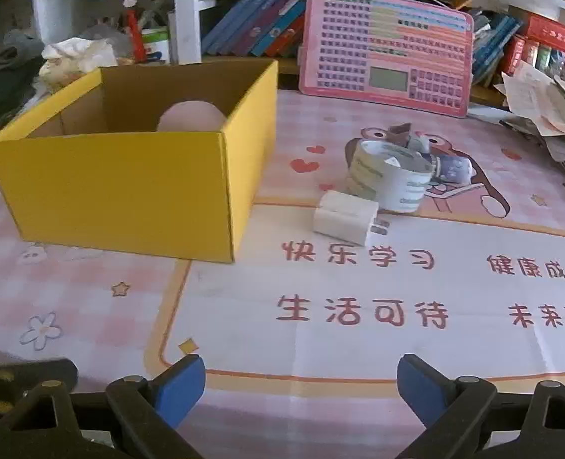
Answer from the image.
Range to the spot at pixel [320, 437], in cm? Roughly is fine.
About 20 cm.
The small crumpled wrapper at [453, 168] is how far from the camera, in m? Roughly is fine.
About 0.41 m.
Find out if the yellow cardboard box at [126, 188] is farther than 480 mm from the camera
No.
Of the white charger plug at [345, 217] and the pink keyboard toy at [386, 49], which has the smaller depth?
The white charger plug.
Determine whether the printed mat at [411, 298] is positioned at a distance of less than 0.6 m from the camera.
Yes.
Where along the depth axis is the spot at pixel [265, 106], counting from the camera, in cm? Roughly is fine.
About 37 cm.
